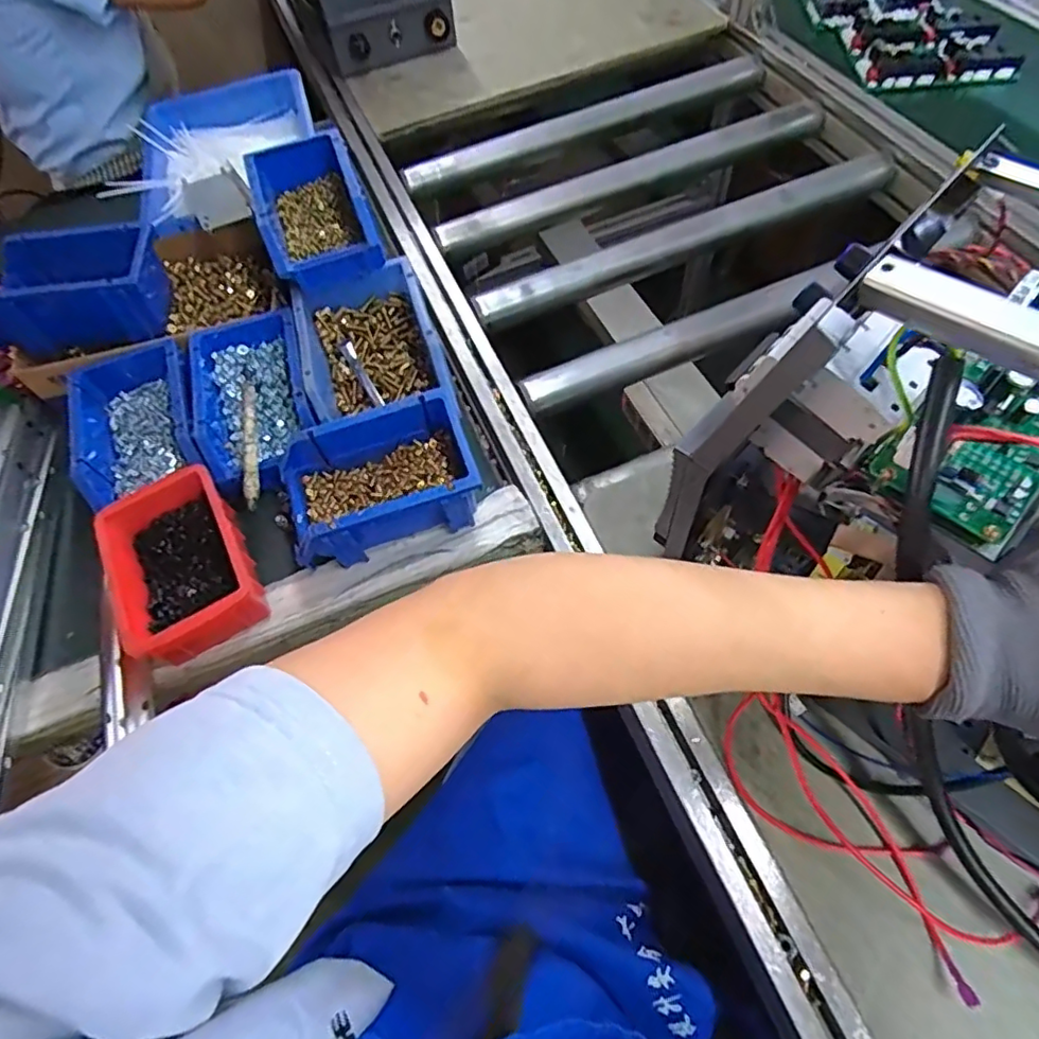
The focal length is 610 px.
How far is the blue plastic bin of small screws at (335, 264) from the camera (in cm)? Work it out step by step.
Opposite edges: (291, 143), (337, 282)
Actual span ≈ 14.6 cm
Span in pixels = √((337 - 291)² + (282 - 143)²) = 146 px
Depth = focal length · actual span / span in pixels = 610 · 14.6 / 146 = 61.0 cm
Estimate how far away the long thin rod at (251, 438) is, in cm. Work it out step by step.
Opposite edges: (248, 381), (251, 510)
Actual span ≈ 11.6 cm
Span in pixels = √((251 - 248)² + (510 - 381)²) = 129 px
Depth = focal length · actual span / span in pixels = 610 · 11.6 / 129 = 54.9 cm
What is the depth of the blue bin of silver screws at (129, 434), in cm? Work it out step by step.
Opposite edges: (68, 448), (189, 400)
Actual span ≈ 12.1 cm
Span in pixels = √((189 - 68)² + (448 - 400)²) = 130 px
Depth = focal length · actual span / span in pixels = 610 · 12.1 / 130 = 56.8 cm
